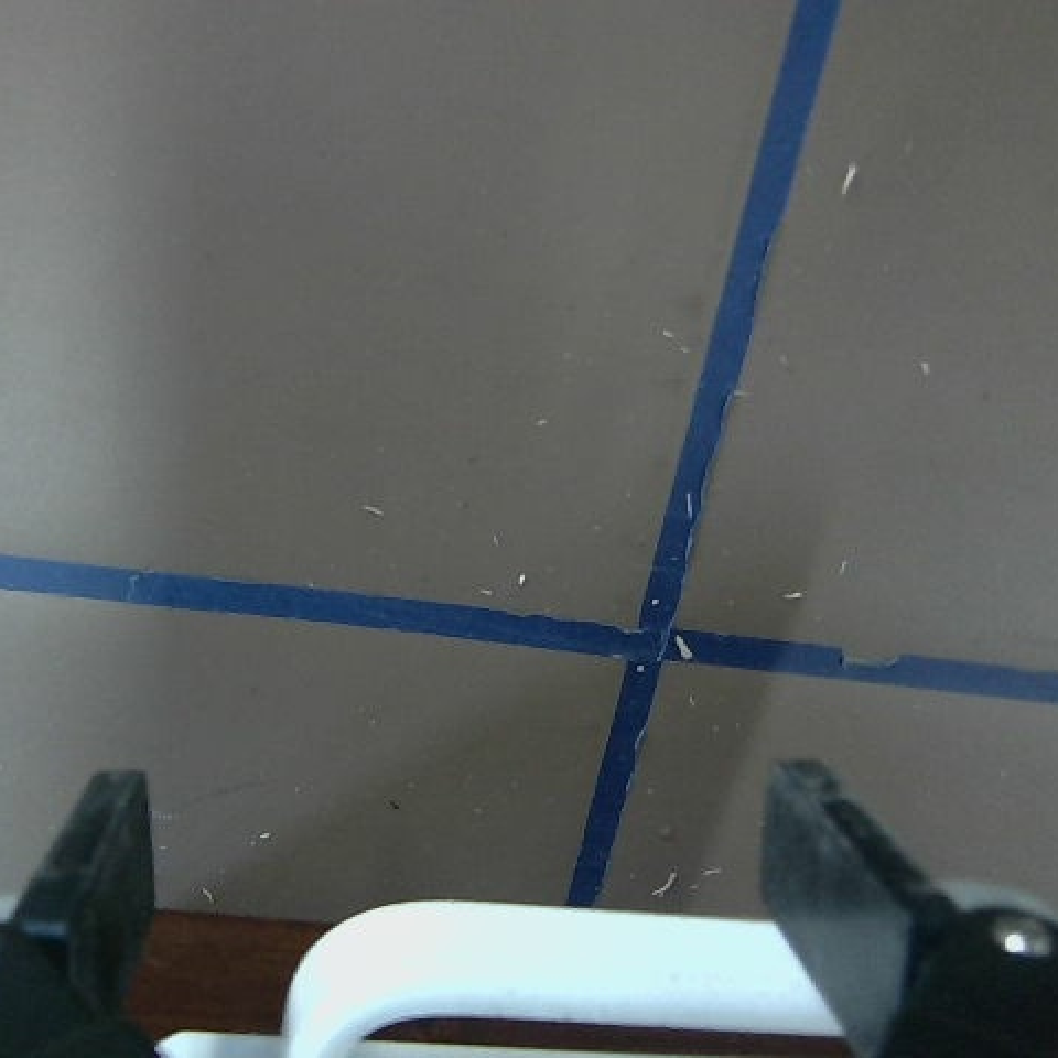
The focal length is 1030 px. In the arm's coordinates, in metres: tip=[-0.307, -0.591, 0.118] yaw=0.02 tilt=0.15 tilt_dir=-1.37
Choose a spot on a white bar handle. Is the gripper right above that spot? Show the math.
White bar handle: pixel (545, 973)
Going straight down, the gripper lands at: (423, 517)
Offset right in the picture ~ 0.015 m
Offset up in the picture ~ -0.042 m
Picture right, in the arm's axes = (cos(yaw), sin(yaw)) = (cos(0.02), sin(0.02)) = (1.000, 0.020)
Picture up, in the arm's axes = (-sin(yaw), cos(yaw)) = (-0.020, 1.000)
Move = offset right * picture right + offset up * picture up = 0.015 * (1.000, 0.020) + (-0.042) * (-0.020, 1.000) = (0.016, -0.042) m
Target = tip + move = (-0.307, -0.591) + (0.016, -0.042) = (-0.291, -0.633) m
Length of the move = sqrt(0.016**2 + (-0.042)**2) = 0.045 m
Lined up (within 0.02 m)? 0.045 >= 0.02, so no
